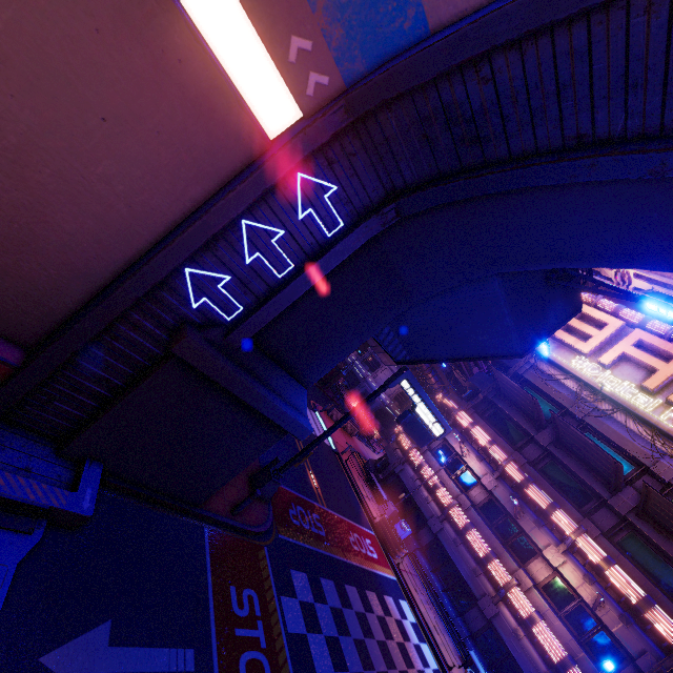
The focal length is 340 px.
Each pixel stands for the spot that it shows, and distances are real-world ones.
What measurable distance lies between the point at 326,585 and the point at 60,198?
1411 cm

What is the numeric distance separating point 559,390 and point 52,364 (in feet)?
91.8

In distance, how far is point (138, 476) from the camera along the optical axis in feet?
26.7

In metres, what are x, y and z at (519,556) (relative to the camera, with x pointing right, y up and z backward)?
(11.07, -13.29, -20.30)

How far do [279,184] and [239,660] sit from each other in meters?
10.3

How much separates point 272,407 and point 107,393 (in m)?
3.53

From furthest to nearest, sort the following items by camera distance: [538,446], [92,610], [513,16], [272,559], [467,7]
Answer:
[538,446]
[272,559]
[92,610]
[467,7]
[513,16]

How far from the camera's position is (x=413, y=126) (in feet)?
19.9

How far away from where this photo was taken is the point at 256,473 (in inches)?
504

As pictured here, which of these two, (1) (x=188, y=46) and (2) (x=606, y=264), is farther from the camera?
(2) (x=606, y=264)

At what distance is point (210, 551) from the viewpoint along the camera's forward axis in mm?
9039

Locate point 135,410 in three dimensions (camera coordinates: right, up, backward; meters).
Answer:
(-4.33, -1.59, -7.23)

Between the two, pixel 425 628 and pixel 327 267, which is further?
pixel 425 628

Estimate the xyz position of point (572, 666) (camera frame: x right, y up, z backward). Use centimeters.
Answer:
(1102, -1538, -1570)

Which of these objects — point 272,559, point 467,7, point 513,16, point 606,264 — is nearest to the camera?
point 513,16

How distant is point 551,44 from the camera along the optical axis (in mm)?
4301

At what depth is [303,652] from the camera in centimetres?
931

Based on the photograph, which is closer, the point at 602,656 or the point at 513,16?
the point at 513,16

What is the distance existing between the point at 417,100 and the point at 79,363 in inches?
313

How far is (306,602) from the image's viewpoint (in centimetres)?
1090

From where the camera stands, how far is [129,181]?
5.95 m

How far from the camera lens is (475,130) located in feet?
18.5

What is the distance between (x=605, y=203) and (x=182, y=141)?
750cm
